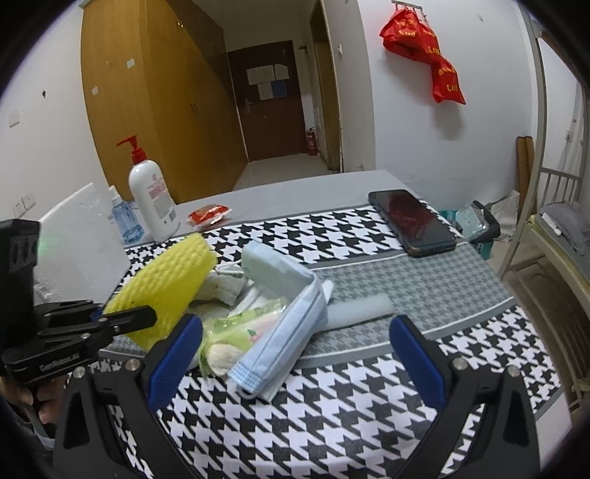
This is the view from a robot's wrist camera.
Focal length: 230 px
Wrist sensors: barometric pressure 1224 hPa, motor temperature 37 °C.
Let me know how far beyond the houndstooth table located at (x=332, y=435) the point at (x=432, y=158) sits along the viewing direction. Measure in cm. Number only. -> 101.4
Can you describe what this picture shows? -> A gripper reaches over a table with a black and white houndstooth cover, where a blue face mask, a yellow item, a phone and some bottles sit, with a wooden wardrobe and a door behind.
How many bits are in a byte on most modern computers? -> Eight bits
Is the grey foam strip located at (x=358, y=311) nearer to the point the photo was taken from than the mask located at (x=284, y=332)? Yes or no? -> No.
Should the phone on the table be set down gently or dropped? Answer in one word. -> Gently
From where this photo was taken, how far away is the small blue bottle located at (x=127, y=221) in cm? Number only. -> 36.9
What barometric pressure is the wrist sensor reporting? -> The barometric pressure reads 1224 hPa.
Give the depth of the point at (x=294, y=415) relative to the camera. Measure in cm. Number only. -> 13.1
